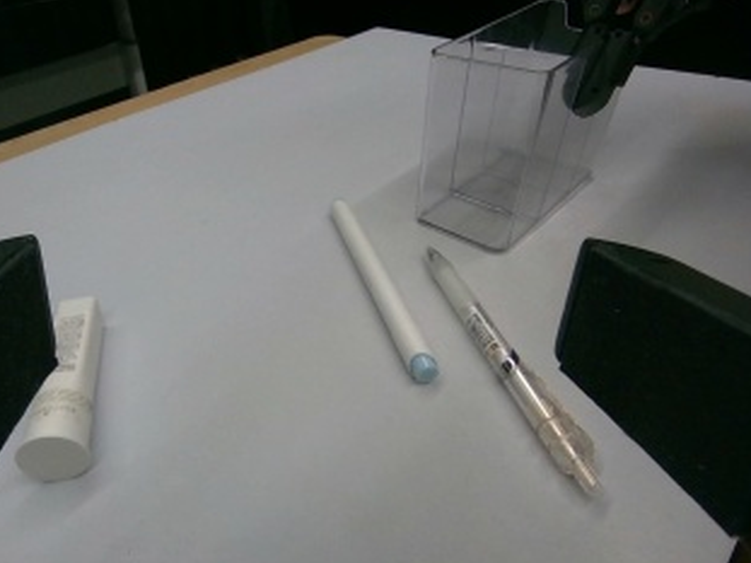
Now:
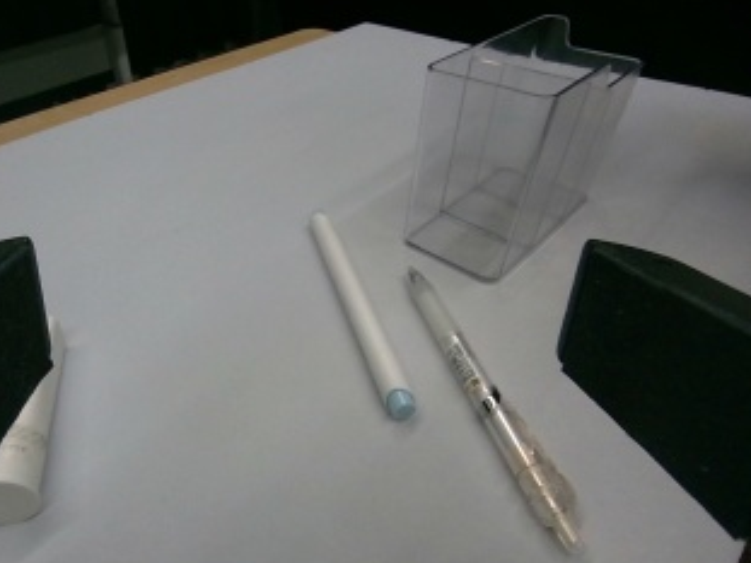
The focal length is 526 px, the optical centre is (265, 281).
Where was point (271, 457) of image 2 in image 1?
[302, 418]
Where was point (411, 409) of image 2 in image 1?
[434, 372]
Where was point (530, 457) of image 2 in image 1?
[549, 411]
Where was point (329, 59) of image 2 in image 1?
[342, 62]
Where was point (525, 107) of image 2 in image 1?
[526, 86]
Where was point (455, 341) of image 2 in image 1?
[473, 311]
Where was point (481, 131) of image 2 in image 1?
[492, 112]
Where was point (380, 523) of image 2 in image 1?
[407, 473]
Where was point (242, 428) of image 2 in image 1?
[274, 394]
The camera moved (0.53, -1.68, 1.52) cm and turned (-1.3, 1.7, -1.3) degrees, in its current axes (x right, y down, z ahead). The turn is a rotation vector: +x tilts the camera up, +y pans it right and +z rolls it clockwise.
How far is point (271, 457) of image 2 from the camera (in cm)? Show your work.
Same point in image 1: (302, 418)
Lens distortion: small
With the camera's turn undone = (302, 418) rotated by (1.3, -1.7, 1.3) degrees = (283, 406)
Disparity in y = 406 − 457 = -51 px
Pixels from centre = 406 − 281 = 125 px
Depth = (focal length × move down − pixels from centre × move ahead) ÷ disparity = (526 × (-1.68) − 125 × 1.52) ÷ (-51) = (-883.68 − 190) ÷ (-51) = -1073.68 ÷ (-51) = 21.1 cm
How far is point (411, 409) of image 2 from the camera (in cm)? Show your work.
Same point in image 1: (434, 372)
Lens distortion: small
With the camera's turn undone = (434, 372) rotated by (1.3, -1.7, 1.3) degrees = (414, 363)
Disparity in y = 363 − 409 = -46 px
Pixels from centre = 363 − 281 = 82 px
Depth = (focal length × move down − pixels from centre × move ahead) ÷ disparity = (526 × (-1.68) − 82 × 1.52) ÷ (-46) = (-883.68 − 124.64) ÷ (-46) = -1008.32 ÷ (-46) = 21.9 cm
